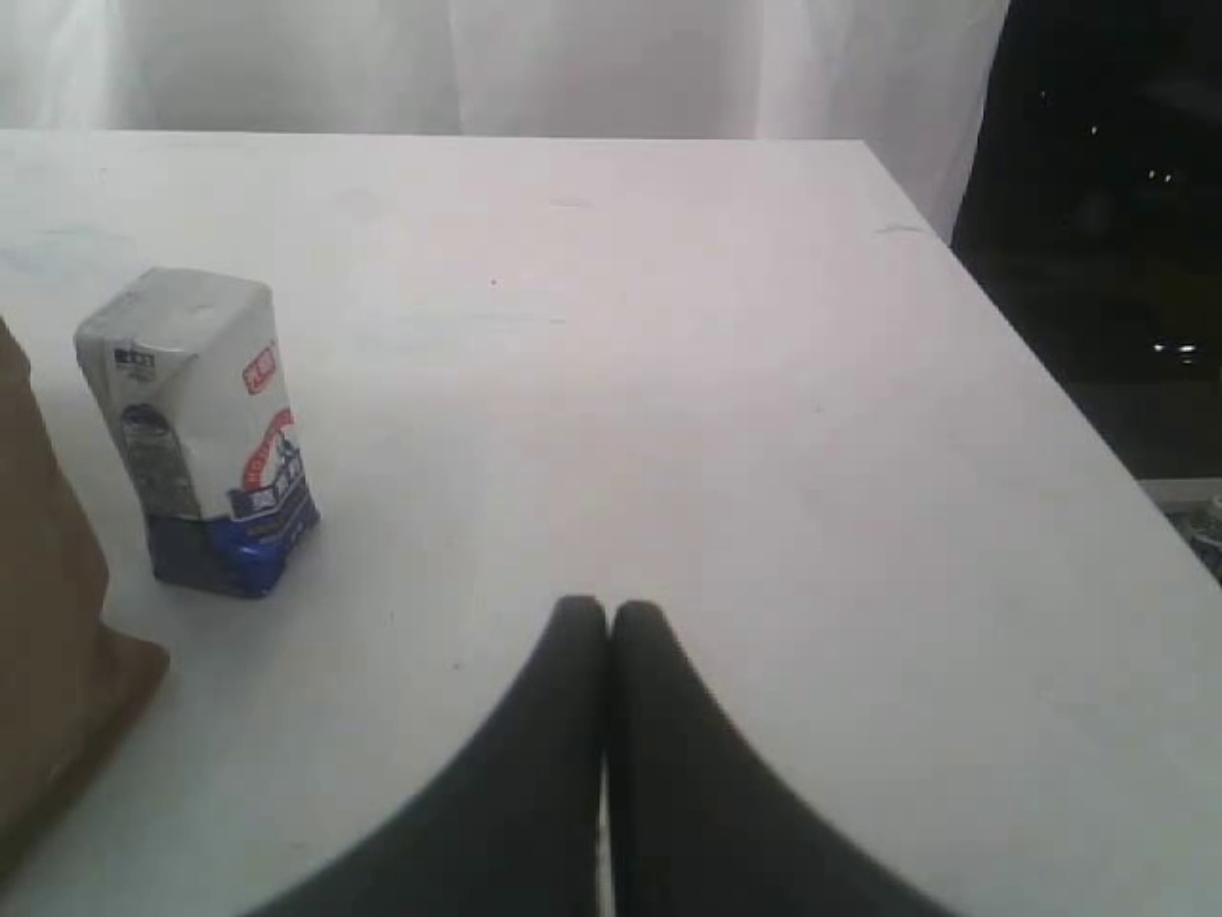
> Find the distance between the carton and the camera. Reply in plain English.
Close to 29.8 centimeters.
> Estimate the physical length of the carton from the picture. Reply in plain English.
That's around 11.6 centimeters.
